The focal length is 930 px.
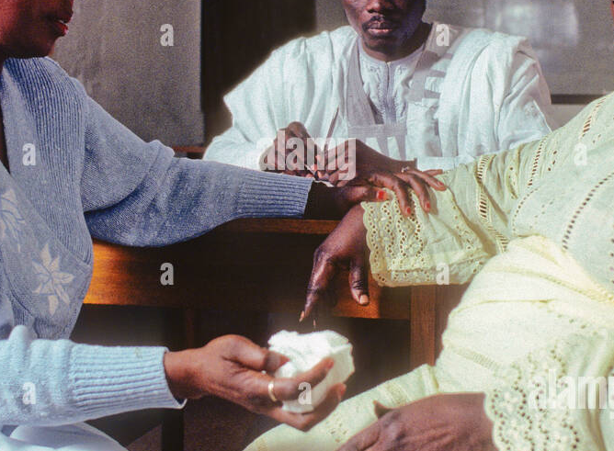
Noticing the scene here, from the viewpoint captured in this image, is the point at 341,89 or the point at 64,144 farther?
the point at 341,89

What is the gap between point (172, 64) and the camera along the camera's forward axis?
2.44 m

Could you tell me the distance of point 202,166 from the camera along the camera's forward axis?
202 cm

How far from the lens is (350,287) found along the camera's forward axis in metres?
1.86

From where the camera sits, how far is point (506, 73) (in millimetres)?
2250

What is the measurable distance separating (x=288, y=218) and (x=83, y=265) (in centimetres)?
45

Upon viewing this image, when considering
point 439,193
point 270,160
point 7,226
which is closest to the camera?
point 7,226

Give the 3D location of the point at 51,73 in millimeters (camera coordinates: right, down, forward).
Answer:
(-502, -298, 1825)

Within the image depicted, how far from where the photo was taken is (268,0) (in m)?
2.42

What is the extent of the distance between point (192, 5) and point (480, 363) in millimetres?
1284

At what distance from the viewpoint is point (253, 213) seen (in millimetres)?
1995

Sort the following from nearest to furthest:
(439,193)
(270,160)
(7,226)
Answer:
(7,226)
(439,193)
(270,160)

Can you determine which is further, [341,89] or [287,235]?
[341,89]

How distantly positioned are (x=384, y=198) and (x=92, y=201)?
1.95 feet

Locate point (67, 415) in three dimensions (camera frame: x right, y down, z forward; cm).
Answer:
(-37, 29, 146)

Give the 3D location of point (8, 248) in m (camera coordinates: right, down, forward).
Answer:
(-0.49, 0.04, 1.55)

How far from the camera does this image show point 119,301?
1.97m

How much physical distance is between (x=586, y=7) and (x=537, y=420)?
1.13 meters

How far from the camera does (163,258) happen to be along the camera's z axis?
1961 mm

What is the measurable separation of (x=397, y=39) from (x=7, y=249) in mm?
1103

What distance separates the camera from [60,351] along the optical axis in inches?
55.9

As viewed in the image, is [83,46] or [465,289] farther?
[83,46]

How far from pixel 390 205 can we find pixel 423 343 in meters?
0.28
